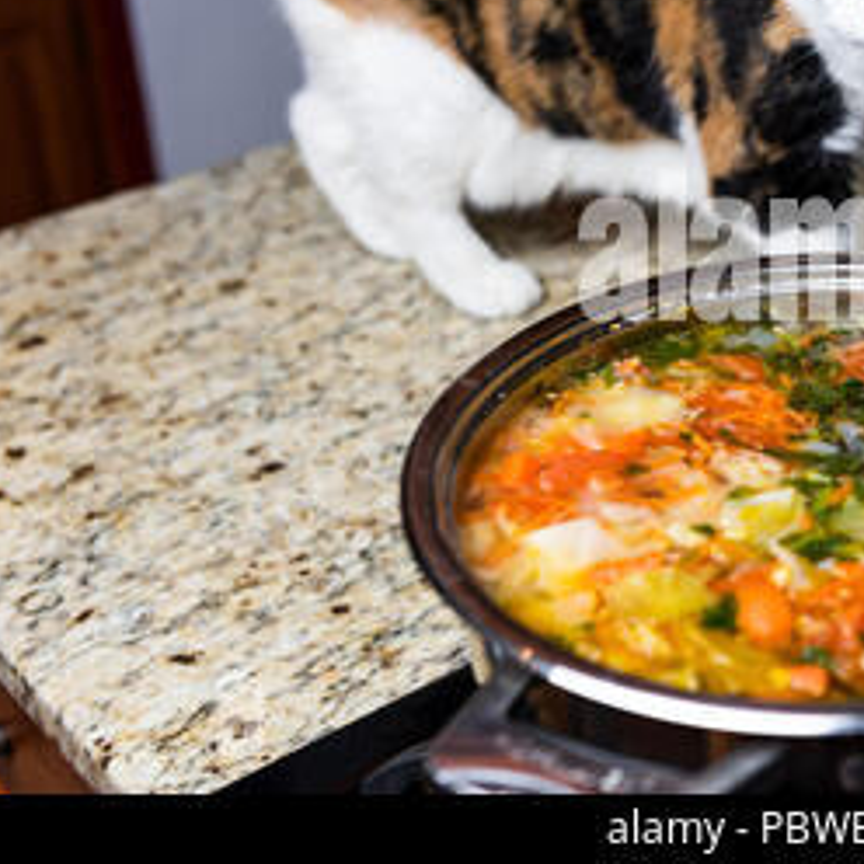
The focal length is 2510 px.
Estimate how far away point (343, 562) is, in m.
1.108
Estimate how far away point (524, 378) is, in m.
0.984
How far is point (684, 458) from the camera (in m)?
0.970
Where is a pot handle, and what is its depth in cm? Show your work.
Position in the image: (562, 757)
Edge pixels: (437, 740), (764, 771)
Size in the image = √((764 − 437)² + (771 − 740)²) = 328 px
Physical size ≈ 10.4 cm
Depth = focal length × physical size / size in the image = 2510 × 10.4 / 328 = 79.6 cm
